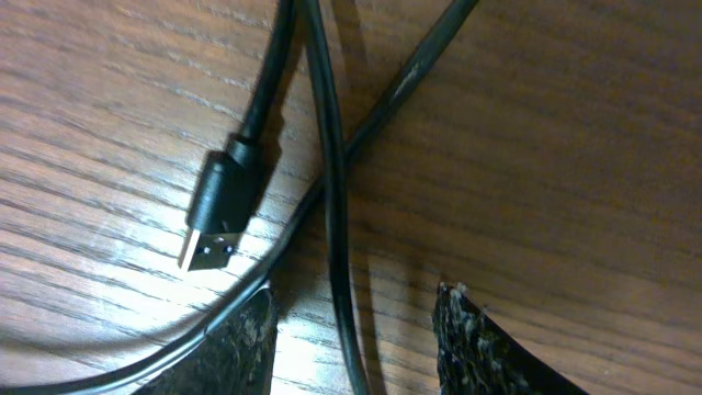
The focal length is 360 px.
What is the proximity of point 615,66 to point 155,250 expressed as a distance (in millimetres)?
124

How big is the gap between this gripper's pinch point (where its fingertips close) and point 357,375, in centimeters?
2.0

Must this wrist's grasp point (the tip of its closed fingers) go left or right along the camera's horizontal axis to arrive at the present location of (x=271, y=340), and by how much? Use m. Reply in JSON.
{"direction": "left", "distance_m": 0.021}

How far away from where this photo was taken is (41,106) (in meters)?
0.086

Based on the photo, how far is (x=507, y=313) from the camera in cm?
10.0

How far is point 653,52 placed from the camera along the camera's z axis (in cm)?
8.2

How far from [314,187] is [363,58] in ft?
0.108

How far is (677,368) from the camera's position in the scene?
10.5cm

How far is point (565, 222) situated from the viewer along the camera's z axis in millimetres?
93

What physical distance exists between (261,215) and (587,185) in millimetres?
84

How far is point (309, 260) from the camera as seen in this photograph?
3.78 inches

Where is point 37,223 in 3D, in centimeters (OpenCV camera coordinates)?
(-8.2, 0.7, 9.3)

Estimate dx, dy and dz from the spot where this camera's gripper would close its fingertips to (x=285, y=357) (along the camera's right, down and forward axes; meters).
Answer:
(-0.018, 0.012, 0.009)

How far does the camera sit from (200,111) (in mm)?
86

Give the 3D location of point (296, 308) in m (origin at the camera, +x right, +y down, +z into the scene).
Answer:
(-0.014, 0.032, 0.100)

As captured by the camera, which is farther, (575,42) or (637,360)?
(637,360)

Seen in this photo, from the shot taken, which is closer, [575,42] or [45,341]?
[575,42]

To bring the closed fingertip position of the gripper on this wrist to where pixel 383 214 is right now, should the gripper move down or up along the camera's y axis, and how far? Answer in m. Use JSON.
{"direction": "up", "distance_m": 0.030}

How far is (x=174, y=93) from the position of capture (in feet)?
0.279

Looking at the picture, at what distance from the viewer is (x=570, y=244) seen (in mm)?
95

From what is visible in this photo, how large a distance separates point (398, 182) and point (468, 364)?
0.044 metres

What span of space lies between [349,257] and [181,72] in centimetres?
6.2

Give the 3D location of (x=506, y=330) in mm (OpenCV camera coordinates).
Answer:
(46, 39, 102)

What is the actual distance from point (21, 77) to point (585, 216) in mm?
144
